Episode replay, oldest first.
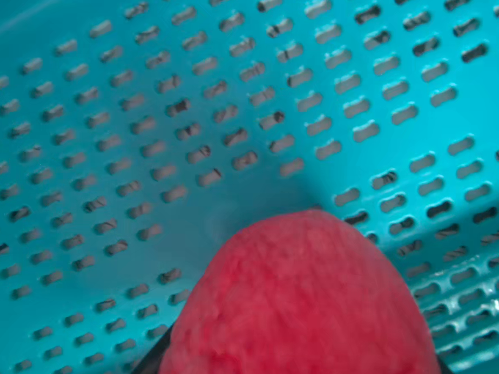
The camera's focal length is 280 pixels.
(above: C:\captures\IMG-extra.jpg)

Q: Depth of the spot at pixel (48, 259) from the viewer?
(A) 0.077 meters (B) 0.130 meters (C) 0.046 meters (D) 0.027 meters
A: B
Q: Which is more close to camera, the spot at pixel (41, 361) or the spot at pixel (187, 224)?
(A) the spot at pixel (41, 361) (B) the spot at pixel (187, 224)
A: B
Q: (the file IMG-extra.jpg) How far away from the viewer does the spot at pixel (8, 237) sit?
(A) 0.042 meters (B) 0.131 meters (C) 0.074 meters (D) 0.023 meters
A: B
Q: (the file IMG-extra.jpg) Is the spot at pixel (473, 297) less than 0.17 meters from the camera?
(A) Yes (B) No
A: A
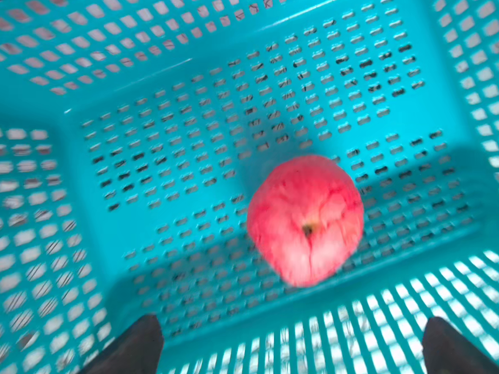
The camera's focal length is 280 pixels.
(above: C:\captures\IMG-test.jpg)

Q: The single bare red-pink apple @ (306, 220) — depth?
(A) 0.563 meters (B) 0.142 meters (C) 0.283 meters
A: B
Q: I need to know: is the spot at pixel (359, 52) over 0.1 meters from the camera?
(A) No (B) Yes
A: B
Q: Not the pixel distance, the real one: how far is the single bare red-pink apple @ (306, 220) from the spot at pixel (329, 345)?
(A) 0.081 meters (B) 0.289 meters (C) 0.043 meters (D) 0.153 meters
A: A
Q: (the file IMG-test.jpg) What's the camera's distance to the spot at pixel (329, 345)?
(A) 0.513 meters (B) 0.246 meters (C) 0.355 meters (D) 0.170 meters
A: D
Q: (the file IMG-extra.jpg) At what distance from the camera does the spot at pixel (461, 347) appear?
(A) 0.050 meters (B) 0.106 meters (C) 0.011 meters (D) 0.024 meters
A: B
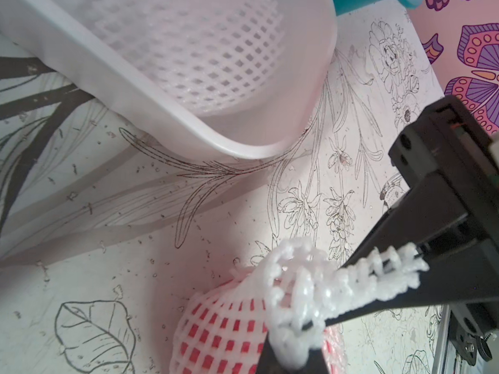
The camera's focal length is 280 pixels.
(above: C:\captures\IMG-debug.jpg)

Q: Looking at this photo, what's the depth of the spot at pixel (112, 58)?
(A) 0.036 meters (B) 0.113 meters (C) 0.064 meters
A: B
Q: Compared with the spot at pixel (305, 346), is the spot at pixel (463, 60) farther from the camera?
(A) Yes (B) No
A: A
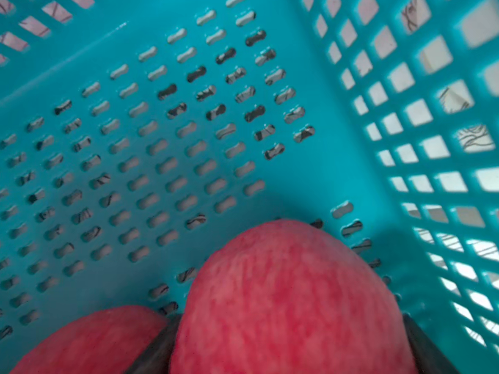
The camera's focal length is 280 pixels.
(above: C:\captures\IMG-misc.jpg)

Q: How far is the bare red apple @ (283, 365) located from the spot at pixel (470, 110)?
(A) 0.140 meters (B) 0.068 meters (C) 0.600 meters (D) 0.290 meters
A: B
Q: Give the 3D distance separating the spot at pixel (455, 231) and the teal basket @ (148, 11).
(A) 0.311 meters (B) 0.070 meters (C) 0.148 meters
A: C
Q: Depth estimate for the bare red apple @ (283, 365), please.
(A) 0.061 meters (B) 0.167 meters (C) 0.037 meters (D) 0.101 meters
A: A
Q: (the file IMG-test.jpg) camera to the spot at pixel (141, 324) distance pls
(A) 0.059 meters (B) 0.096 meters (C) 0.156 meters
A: B
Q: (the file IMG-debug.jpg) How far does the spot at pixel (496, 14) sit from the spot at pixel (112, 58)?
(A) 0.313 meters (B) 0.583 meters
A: B
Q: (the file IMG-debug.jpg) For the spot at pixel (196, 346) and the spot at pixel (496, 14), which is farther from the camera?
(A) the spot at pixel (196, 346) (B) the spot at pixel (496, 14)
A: B
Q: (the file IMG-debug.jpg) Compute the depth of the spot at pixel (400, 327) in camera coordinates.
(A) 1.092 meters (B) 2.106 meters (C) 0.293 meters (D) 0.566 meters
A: C
